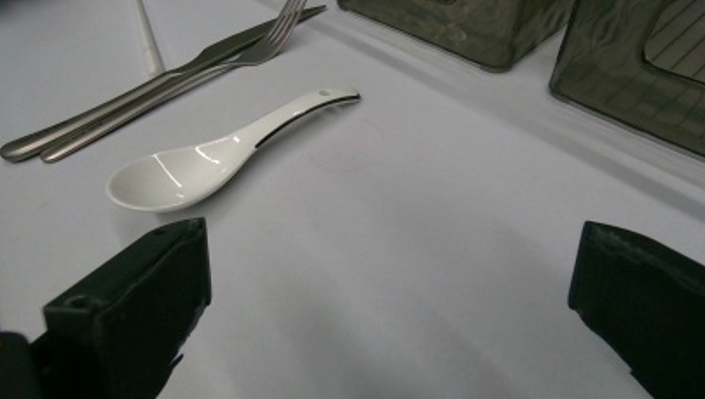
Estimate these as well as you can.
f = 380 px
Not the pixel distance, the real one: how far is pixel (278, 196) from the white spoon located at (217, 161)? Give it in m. 0.038
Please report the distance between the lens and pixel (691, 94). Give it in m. 0.154
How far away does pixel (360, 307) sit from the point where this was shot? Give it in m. 0.142
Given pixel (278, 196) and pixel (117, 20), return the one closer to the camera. pixel (278, 196)
